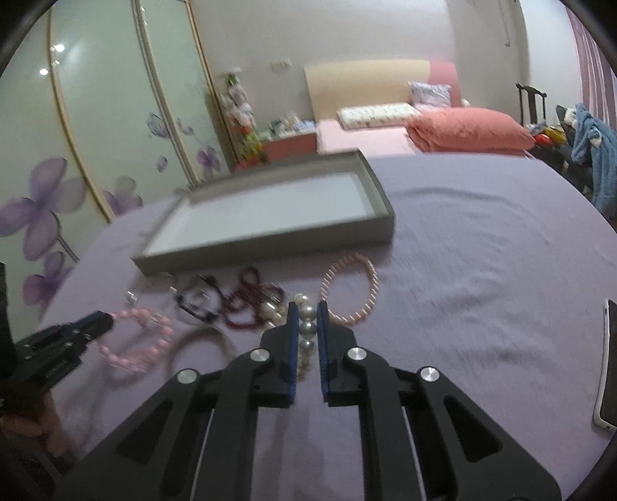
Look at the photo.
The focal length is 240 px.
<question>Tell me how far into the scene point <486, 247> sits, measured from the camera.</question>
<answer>Point <486, 247> sits about 0.194 metres away.</answer>
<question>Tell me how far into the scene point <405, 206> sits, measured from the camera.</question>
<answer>Point <405, 206> sits about 0.274 metres away.</answer>
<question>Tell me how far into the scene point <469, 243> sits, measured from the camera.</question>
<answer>Point <469, 243> sits about 0.205 metres away.</answer>
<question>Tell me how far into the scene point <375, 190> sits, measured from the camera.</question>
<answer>Point <375, 190> sits about 0.279 metres away.</answer>
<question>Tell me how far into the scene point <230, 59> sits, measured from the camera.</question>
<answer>Point <230, 59> sits about 1.570 metres away.</answer>
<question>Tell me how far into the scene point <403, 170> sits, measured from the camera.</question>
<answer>Point <403, 170> sits about 0.348 metres away.</answer>
